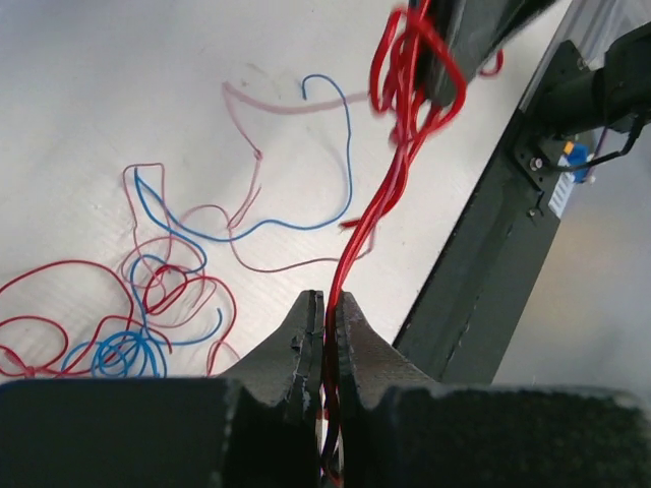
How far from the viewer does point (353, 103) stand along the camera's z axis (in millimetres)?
373

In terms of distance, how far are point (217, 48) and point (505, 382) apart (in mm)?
426

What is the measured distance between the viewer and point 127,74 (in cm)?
29.4

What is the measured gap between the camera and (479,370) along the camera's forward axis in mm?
450

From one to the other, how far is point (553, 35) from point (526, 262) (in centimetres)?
26.8

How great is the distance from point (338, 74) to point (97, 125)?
0.188 m

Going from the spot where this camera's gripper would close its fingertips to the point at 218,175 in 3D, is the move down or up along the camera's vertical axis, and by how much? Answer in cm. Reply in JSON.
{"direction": "up", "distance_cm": 6.8}

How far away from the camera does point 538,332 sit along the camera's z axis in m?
0.498

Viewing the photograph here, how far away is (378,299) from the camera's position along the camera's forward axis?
1.275 feet

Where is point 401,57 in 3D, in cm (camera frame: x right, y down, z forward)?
(2.4, -5.9, 13.9)

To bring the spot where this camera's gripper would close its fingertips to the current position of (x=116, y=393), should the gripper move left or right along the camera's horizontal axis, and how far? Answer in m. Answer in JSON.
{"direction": "left", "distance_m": 0.017}

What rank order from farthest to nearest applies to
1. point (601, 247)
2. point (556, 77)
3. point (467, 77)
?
point (601, 247) → point (556, 77) → point (467, 77)

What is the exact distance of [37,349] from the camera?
0.273 metres

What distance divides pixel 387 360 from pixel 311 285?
27.4 cm

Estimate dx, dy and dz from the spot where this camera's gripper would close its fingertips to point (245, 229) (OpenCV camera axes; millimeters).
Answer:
(-62, -30, 183)

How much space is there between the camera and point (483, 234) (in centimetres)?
45.1

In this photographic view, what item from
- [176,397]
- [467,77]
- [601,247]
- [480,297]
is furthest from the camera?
[601,247]

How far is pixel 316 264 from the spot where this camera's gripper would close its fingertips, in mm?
211

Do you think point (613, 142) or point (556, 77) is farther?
point (613, 142)

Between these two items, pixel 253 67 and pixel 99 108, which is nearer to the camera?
pixel 99 108

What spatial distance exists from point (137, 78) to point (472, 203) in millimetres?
319

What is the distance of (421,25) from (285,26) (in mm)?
247

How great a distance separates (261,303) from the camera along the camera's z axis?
339 millimetres

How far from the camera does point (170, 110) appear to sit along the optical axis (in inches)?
12.06

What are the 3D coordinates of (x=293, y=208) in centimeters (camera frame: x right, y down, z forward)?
(-2.6, -2.8, 35.0)

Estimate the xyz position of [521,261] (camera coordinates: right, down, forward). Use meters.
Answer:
(0.215, 0.019, 0.479)

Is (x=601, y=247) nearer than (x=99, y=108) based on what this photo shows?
No
